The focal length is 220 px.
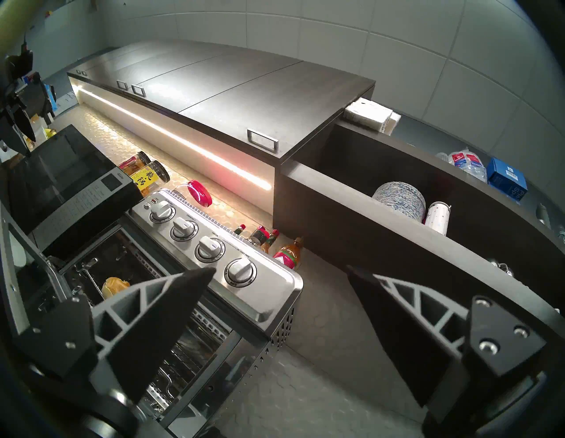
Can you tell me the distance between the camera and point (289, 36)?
173.8 centimetres

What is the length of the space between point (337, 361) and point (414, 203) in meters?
0.526

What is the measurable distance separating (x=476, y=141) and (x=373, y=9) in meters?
1.259

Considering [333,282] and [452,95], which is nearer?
[333,282]

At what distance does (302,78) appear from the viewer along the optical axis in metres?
0.991

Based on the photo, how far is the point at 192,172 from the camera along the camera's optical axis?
1.052 m

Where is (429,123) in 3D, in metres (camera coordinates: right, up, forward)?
(1.207, 0.732, 1.557)

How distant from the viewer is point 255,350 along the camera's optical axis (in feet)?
0.921

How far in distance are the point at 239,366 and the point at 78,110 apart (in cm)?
247.3

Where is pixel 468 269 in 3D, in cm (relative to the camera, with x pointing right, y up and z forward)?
(45.4, -13.2, 44.5)

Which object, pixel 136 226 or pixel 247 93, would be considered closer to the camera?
pixel 136 226

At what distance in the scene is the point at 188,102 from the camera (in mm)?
794

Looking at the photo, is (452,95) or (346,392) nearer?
(346,392)

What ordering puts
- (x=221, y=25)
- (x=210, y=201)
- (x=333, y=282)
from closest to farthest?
(x=333, y=282)
(x=210, y=201)
(x=221, y=25)

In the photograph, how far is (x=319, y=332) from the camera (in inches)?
24.44

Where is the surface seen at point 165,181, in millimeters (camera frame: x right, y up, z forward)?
(-441, 128, 799)

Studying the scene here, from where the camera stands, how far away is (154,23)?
2.436 metres

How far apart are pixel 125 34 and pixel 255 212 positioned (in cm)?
455.0

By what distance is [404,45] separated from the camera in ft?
4.239

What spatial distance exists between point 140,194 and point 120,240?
0.124 m

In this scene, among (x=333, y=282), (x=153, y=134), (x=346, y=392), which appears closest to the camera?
(x=346, y=392)

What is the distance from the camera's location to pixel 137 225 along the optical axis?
402 millimetres

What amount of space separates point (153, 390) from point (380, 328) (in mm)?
383
